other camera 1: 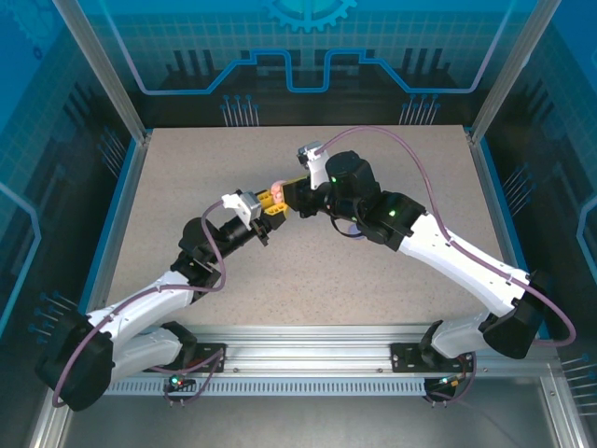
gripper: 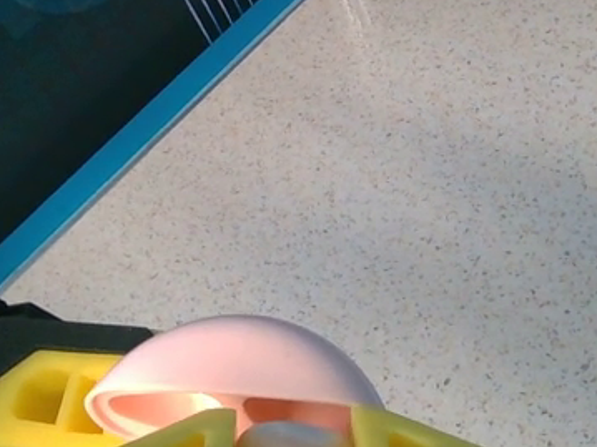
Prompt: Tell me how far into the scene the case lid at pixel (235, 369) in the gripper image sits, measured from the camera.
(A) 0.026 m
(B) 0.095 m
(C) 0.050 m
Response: (B) 0.095 m

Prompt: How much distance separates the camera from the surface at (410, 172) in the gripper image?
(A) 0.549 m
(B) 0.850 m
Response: (A) 0.549 m

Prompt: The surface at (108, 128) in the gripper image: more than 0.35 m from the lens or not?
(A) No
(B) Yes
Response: (B) Yes

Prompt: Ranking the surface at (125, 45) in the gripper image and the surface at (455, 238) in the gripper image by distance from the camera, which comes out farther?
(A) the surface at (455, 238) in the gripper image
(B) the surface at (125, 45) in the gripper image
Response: (B) the surface at (125, 45) in the gripper image

